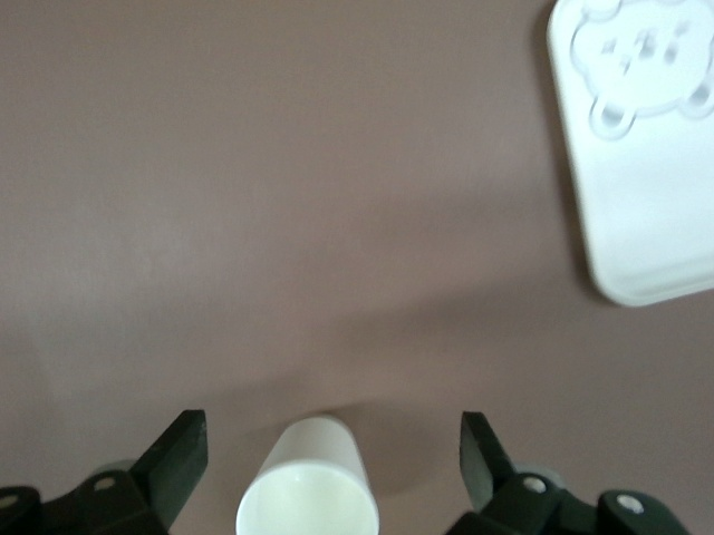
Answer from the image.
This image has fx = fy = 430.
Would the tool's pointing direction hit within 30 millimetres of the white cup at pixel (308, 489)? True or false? False
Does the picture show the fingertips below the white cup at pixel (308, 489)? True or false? False.
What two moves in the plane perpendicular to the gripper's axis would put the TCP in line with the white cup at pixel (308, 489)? Aligning the claw with the white cup at pixel (308, 489) in the gripper frame takes 18 millimetres left and 61 millimetres down.
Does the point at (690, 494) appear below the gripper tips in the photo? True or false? True.
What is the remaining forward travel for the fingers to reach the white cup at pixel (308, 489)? The remaining forward travel before the fingers are even with the white cup at pixel (308, 489) is 63 millimetres.
